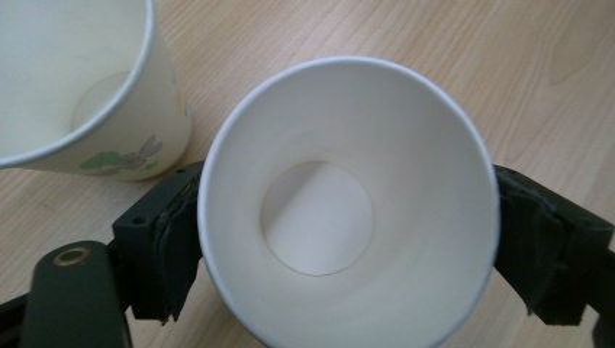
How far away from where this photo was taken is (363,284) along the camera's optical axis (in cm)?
10.6

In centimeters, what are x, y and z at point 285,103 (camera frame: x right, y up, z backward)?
(-0.6, 2.0, -8.8)

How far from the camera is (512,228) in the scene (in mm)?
78

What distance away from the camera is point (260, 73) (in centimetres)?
16.3

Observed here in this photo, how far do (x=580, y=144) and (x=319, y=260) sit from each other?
0.162 meters

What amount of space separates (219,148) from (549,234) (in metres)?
0.076

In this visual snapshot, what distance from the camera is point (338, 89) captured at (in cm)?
8.9

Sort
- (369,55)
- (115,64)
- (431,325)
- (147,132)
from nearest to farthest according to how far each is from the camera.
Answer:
(431,325)
(147,132)
(115,64)
(369,55)

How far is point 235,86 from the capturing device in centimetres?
16.0

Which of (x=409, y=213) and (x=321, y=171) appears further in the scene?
(x=321, y=171)

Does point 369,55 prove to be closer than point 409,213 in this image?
No

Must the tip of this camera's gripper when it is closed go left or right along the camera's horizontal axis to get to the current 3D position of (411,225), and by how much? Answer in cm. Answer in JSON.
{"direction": "right", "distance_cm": 2.5}

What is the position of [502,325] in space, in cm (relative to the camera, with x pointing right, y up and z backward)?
(9.5, -7.4, -15.2)

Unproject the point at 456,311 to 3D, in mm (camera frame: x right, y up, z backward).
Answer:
(34, -31, -72)

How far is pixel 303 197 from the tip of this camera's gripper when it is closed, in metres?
0.041

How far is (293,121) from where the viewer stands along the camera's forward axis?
0.099 metres

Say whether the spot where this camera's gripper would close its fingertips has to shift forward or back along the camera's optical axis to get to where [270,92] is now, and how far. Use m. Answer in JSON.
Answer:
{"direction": "back", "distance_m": 0.032}

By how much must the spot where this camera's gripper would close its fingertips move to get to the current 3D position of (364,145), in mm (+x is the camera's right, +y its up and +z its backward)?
(11, 13, -6)

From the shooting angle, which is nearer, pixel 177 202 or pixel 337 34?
pixel 177 202

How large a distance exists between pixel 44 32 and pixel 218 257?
114 mm

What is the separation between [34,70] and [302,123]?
108 millimetres

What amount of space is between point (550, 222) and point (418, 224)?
0.038 metres

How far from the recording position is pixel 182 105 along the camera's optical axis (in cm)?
12.2

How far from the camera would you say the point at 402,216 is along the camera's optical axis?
0.112m

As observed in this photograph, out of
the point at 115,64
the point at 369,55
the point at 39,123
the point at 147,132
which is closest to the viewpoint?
the point at 147,132

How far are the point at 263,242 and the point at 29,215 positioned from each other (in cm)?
10.6

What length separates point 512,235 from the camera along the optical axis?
3.06 inches
